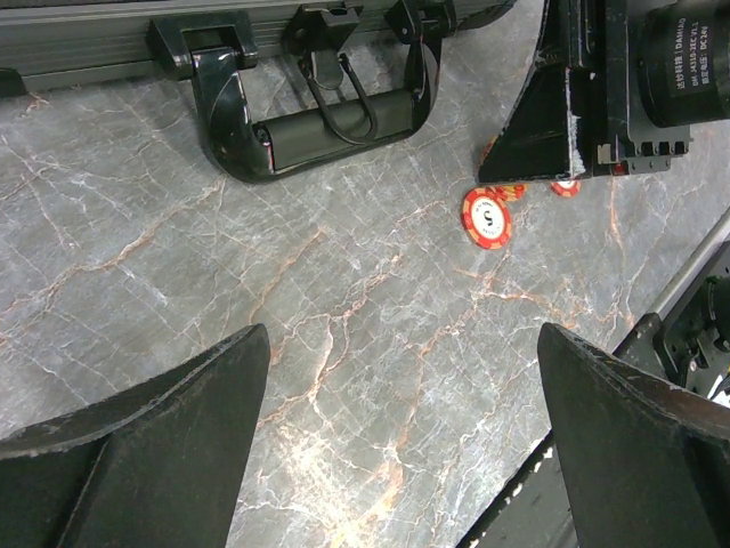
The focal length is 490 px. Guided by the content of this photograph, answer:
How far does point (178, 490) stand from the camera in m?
0.09

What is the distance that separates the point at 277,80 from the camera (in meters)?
0.25

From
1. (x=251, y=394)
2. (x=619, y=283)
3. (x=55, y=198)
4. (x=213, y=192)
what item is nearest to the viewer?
(x=251, y=394)

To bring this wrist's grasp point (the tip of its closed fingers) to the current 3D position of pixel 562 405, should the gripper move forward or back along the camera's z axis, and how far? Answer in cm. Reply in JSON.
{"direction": "back", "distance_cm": 2.7}

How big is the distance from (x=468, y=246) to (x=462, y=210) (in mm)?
22

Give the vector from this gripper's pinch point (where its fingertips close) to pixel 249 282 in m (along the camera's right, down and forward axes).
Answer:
(-0.063, -0.015, 0.078)

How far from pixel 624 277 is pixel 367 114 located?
24.8cm

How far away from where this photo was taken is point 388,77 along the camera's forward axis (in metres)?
0.29

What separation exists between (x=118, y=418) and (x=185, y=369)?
1.02 inches

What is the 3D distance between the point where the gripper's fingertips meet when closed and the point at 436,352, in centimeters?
12.4

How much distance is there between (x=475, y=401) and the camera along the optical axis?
27.4 cm

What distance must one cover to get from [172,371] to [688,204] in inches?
19.53

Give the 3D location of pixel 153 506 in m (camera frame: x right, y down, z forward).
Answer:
(-0.035, 0.038, 0.084)

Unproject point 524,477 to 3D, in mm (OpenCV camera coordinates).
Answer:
(93, 119, 279)

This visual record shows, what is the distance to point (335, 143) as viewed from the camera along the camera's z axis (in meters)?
0.24

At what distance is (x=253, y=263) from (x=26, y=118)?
0.10 metres

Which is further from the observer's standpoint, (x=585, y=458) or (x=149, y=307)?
(x=149, y=307)

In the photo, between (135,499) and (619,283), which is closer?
(135,499)

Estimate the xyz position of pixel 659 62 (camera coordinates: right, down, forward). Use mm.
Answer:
(133, -95, 210)

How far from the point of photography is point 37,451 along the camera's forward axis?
0.203 feet

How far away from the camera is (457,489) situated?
0.839 feet

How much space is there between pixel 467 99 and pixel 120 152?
0.693 ft

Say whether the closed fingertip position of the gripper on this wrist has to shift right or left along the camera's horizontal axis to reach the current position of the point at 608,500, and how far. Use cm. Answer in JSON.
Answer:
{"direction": "right", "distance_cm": 3.7}

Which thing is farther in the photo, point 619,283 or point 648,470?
point 619,283

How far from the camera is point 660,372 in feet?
1.20

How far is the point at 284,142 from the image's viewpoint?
0.23 meters

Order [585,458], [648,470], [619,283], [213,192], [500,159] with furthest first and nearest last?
[619,283] → [500,159] → [213,192] → [585,458] → [648,470]
